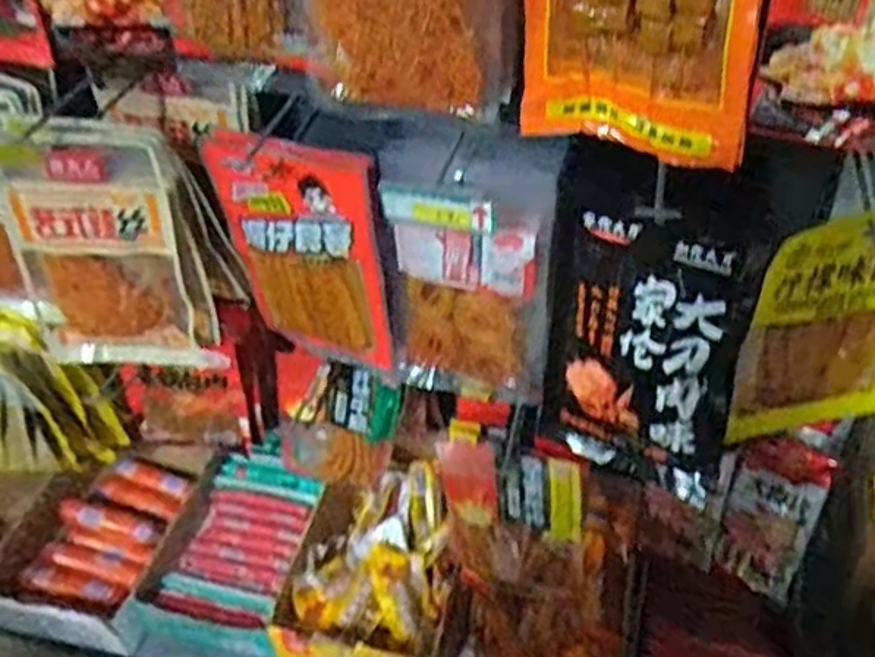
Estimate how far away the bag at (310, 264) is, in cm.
77.7
